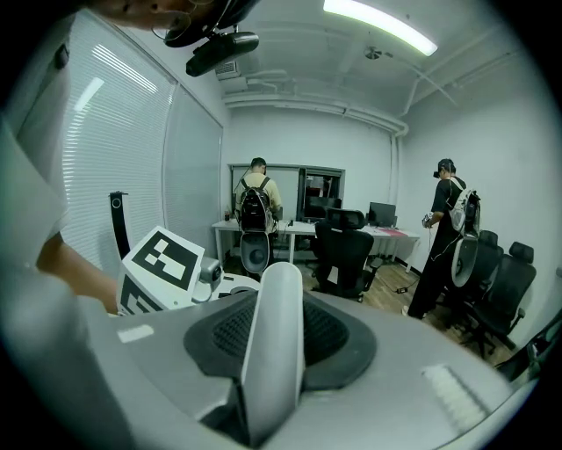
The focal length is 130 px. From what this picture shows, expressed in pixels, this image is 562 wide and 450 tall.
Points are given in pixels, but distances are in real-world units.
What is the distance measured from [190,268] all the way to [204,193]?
1.911 metres

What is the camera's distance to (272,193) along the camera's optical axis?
1414 mm

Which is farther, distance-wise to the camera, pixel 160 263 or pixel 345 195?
pixel 345 195

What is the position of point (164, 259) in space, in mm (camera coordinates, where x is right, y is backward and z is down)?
(-107, -98, 31)

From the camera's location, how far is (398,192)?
2234 millimetres

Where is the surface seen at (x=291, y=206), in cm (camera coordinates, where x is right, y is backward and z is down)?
(21.2, -260.4, -40.3)

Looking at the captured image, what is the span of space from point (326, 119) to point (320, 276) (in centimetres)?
273.4

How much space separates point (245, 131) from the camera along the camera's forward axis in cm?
216.9

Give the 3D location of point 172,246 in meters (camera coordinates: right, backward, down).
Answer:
(-0.113, -0.116, 0.021)

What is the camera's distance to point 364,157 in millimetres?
2206

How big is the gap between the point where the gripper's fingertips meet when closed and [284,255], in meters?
2.689

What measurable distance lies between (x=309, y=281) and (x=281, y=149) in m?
2.317

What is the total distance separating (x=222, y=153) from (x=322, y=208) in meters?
2.007

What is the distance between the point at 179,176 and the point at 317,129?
2395 millimetres

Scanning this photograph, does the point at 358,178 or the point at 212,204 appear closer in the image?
the point at 212,204

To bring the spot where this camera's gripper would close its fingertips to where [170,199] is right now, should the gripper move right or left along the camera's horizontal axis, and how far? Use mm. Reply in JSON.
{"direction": "left", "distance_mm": 1069}

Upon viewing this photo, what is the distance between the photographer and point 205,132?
146.5 centimetres

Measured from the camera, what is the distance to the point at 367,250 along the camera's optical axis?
2.847ft

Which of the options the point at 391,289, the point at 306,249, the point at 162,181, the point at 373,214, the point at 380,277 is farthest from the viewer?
the point at 306,249

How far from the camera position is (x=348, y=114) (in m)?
1.845

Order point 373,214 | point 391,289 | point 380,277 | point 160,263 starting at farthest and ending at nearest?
point 373,214
point 380,277
point 391,289
point 160,263

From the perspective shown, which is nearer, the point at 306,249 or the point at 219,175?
the point at 219,175

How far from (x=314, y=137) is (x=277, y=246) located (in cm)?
244.8

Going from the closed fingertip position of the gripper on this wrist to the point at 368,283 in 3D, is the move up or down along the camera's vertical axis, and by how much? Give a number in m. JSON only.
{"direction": "down", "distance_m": 0.520}

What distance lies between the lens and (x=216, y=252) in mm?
2145

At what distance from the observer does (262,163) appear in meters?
1.443

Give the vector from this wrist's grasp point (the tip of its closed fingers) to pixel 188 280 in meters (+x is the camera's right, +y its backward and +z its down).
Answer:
(-0.077, 0.004, -0.003)
